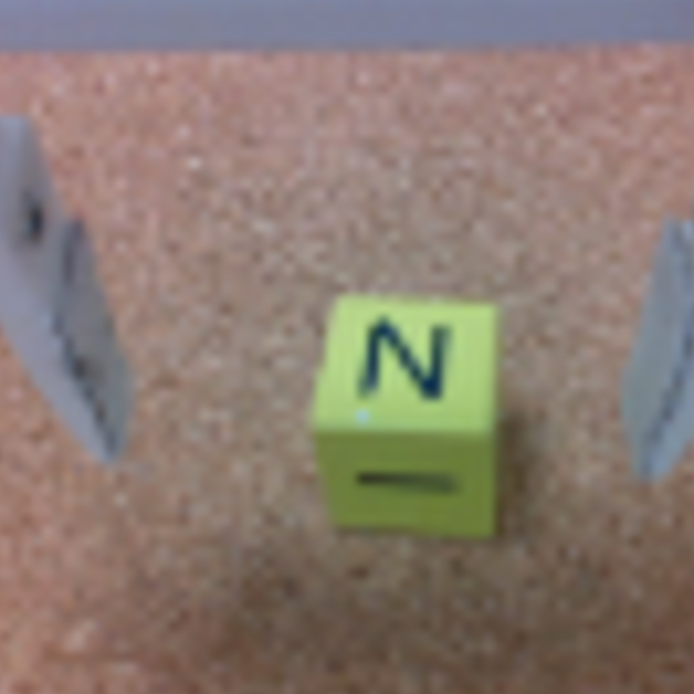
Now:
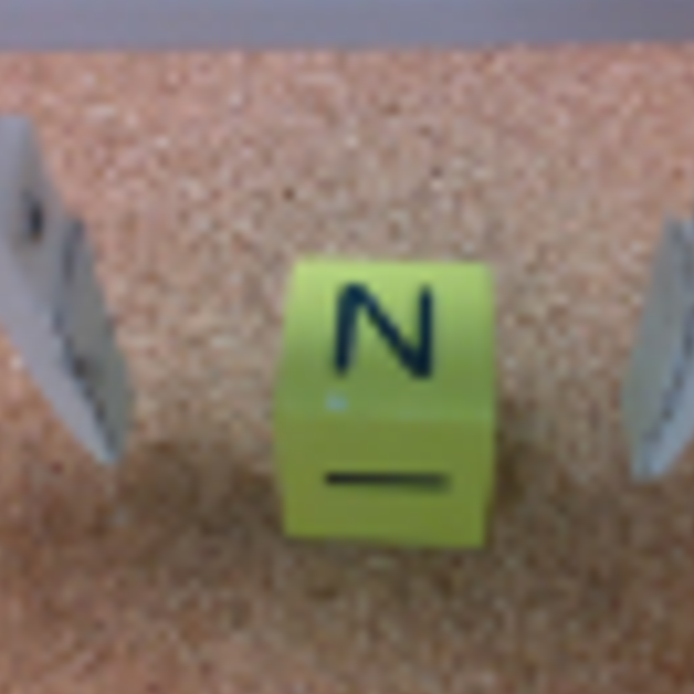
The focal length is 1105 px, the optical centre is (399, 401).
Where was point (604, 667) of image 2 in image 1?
[588, 638]
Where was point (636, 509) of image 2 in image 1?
[626, 508]
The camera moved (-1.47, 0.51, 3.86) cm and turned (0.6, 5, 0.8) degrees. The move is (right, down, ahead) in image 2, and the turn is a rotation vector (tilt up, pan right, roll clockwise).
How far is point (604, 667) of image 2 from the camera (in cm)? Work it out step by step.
In image 1: (588, 638)
Lens distortion: small
Corrected for the turn = (588, 638) rotated by (-0.6, -5, -0.8) degrees = (494, 645)
Shift in x = 494 - 604 = -110 px
Pixels from centre = 494 - 399 = 95 px
Depth = (focal length * move right - pixels from centre * move ahead) / shift = (1105 * (-1.47) - 95 * 3.86) / (-110) = (-1624.35 - 366.7) / (-110) = -1991.05 / (-110) = 18.1 cm
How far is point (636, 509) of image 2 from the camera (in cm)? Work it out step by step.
In image 1: (626, 508)
Lens distortion: small
Corrected for the turn = (626, 508) rotated by (-0.6, -5, -0.8) degrees = (529, 516)
Shift in x = 529 - 636 = -107 px
Pixels from centre = 529 - 399 = 130 px
Depth = (focal length * move right - pixels from centre * move ahead) / shift = (1105 * (-1.47) - 130 * 3.86) / (-107) = (-1624.35 - 501.8) / (-107) = -2126.15 / (-107) = 19.9 cm
